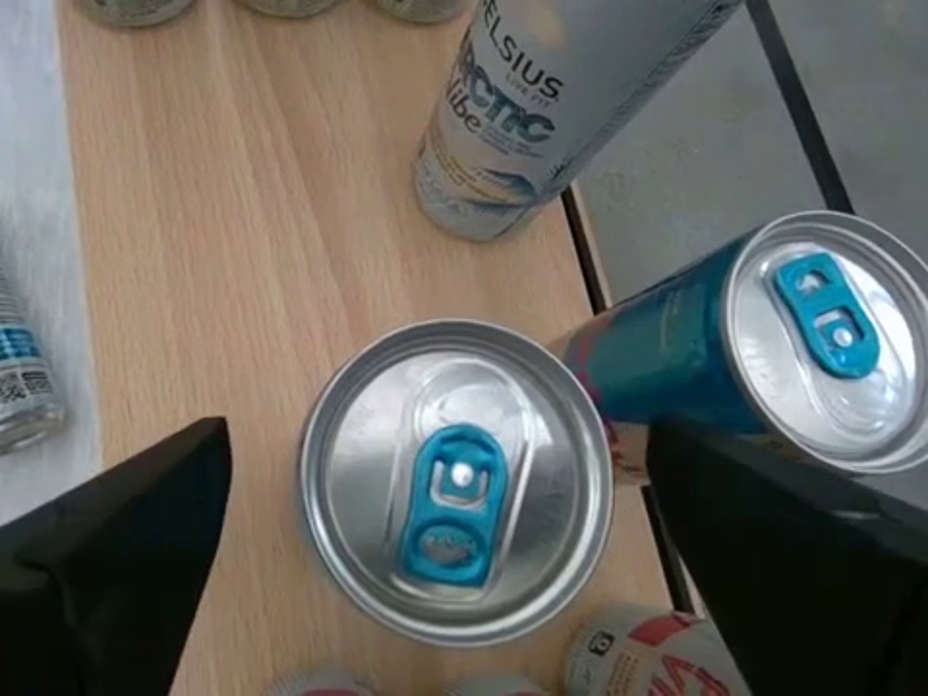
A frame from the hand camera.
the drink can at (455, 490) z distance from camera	4 inches
